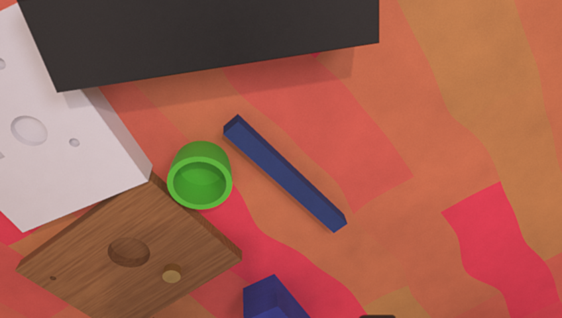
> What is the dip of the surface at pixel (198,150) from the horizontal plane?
87 degrees
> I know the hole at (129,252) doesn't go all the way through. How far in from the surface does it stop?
9 mm
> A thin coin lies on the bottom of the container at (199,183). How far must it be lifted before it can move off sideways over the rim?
19 mm
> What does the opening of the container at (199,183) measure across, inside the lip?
32 mm
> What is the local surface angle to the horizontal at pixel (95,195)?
0 degrees
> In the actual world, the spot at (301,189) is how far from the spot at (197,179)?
68 mm
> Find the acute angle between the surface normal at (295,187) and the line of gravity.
0 degrees
